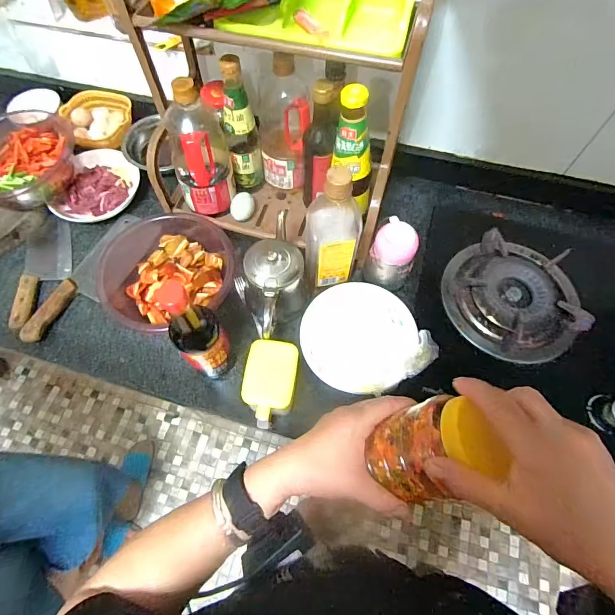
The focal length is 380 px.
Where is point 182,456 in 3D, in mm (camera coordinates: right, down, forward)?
(-425, 502, 1308)

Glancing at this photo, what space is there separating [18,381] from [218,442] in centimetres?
79.6

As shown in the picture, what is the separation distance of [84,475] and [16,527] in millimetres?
166

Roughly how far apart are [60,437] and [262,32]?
141.6 centimetres

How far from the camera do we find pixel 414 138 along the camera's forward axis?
2.387 feet

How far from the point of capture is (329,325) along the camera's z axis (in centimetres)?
61.8

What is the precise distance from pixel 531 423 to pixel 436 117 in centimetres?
60.4

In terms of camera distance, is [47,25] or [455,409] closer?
[455,409]

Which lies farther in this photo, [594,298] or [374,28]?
[594,298]

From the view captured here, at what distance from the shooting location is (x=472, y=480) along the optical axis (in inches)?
10.97

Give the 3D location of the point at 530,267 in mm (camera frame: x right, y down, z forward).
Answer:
(381, -69, 670)

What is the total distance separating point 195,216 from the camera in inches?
25.67

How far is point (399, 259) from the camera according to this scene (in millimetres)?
599

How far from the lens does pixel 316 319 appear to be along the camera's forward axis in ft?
2.023

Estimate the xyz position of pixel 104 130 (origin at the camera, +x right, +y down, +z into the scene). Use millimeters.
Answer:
(-448, -390, 815)

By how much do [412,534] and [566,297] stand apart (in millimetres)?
899

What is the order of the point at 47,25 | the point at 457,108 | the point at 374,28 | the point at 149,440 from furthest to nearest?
the point at 149,440
the point at 47,25
the point at 457,108
the point at 374,28

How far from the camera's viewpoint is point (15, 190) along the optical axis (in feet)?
2.236

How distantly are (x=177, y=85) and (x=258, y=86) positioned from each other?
21.9 centimetres

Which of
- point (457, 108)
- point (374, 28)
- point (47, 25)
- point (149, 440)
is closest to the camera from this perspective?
point (374, 28)

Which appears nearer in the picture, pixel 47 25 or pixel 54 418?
pixel 47 25

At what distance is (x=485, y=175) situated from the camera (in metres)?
0.765

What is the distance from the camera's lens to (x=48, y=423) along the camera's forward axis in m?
1.353
